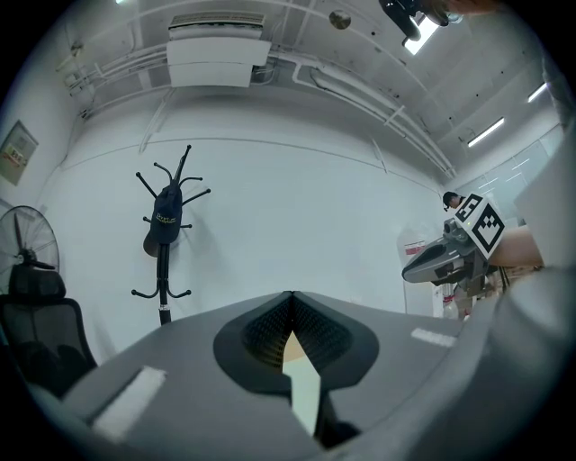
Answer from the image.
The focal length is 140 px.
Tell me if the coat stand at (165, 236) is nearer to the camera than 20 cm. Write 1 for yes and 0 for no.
0
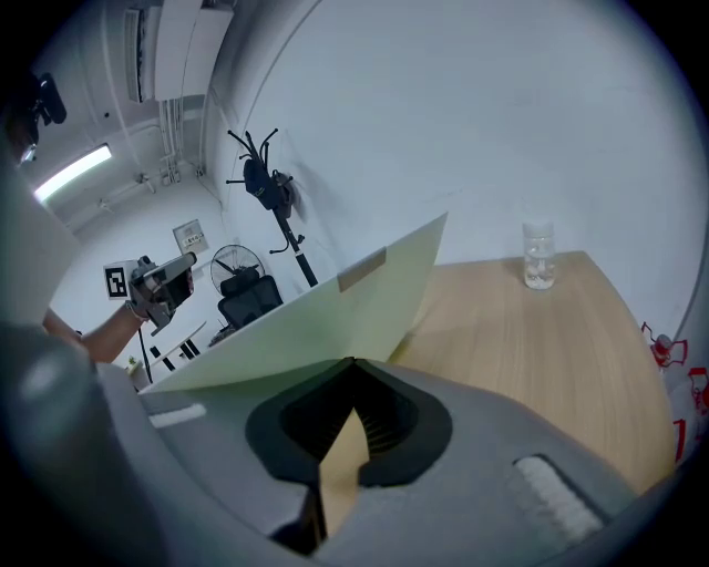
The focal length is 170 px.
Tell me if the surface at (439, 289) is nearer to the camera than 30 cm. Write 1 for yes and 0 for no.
0
